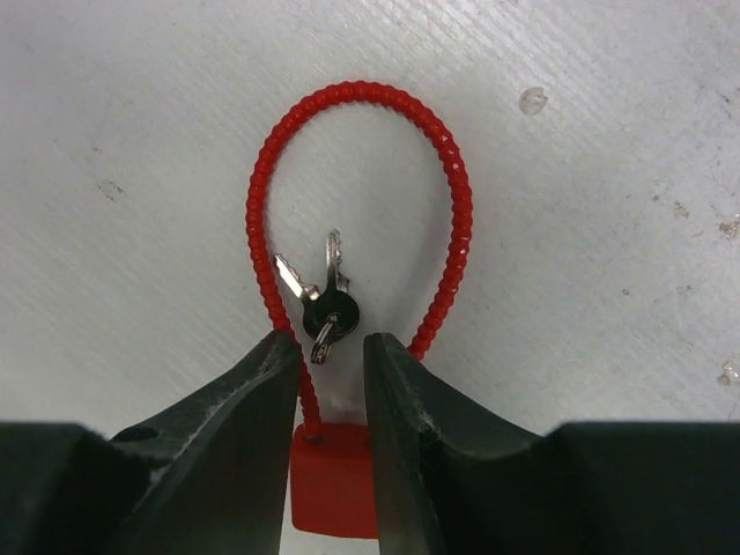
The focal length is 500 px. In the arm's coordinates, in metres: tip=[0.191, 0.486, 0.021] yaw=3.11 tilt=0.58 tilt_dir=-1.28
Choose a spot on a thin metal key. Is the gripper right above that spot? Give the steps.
Thin metal key: at (331, 311)
Where the gripper would land: (332, 331)
Offset right in the picture ≈ -0.001 m
Offset up in the picture ≈ 0.006 m
Picture right, in the arm's axes = (cos(yaw), sin(yaw)) = (cos(3.11), sin(3.11)) = (-1.000, 0.032)
Picture up, in the arm's axes = (-sin(yaw), cos(yaw)) = (-0.032, -1.000)
Move = offset right · picture right + offset up · picture up = -0.001 · (-1.000, 0.032) + 0.006 · (-0.032, -1.000) = (0.001, -0.006) m
Target = tip + move = (0.191, 0.486) + (0.001, -0.006) = (0.192, 0.480) m
Distance to move = √(0.001² + (-0.006)²) = 0.006 m
Lined up (within 0.02 m)? 0.006 < 0.02, so yes
